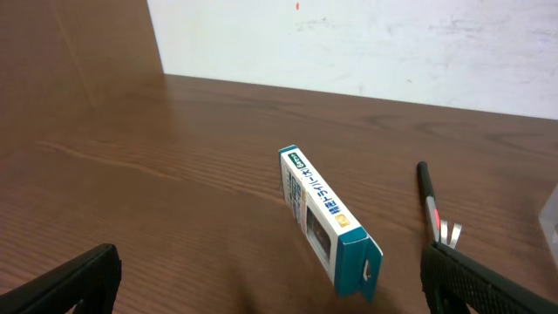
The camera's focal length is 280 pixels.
How far must the arm move sideways so the gripper is aligned with the box at column 347, row 249?
=> right by 5.0cm
What advance is still needed to bring the fingertips level with the box at column 347, row 249?
=> ~8.6cm
